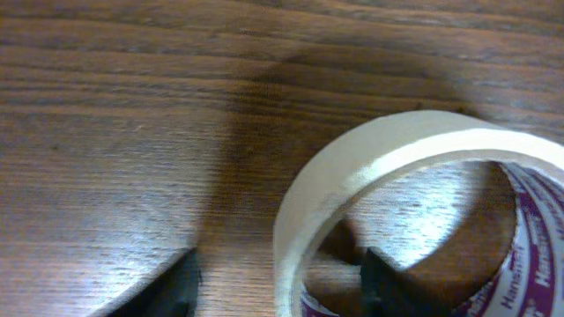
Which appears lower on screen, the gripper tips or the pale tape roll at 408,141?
The gripper tips
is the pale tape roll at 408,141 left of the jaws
No
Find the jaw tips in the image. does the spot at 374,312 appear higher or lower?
Lower
